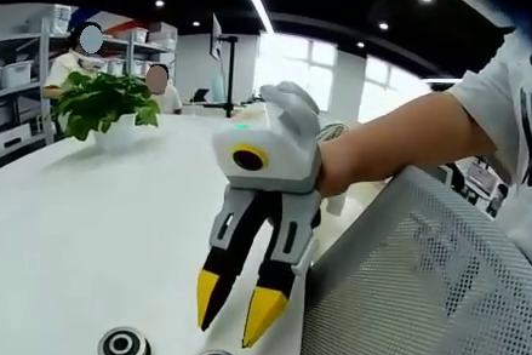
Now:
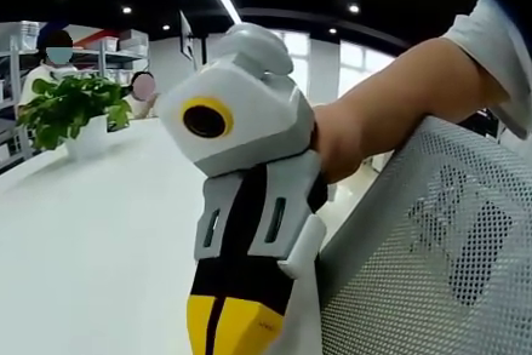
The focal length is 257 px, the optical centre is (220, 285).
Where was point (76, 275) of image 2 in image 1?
[115, 260]
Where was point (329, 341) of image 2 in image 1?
[316, 331]
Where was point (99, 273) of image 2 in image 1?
[136, 260]
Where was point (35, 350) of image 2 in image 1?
[80, 318]
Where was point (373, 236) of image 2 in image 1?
[361, 251]
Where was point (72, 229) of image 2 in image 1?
[107, 219]
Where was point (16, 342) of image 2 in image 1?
[61, 310]
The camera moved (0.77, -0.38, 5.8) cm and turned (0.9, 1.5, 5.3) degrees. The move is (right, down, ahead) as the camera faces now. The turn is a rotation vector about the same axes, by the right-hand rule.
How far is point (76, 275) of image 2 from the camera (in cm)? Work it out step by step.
Same point in image 1: (115, 260)
Lens distortion: too large to triangulate
Estimated depth ~ 22.7 cm
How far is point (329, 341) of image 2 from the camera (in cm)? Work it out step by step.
Same point in image 1: (316, 331)
Lens distortion: too large to triangulate
Estimated depth ~ 19.9 cm
